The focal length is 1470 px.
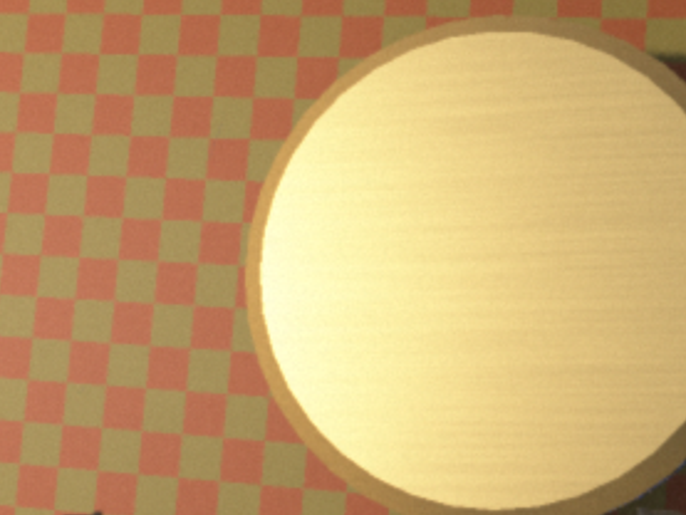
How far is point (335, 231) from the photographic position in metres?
0.242

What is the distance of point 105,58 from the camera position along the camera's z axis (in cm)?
29.5

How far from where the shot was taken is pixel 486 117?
0.782ft

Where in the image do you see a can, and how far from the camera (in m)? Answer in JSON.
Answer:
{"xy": [506, 276], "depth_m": 0.234}

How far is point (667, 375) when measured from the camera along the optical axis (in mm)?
226

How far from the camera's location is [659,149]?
231mm

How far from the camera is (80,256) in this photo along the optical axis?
11.42 inches

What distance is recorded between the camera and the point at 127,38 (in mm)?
294
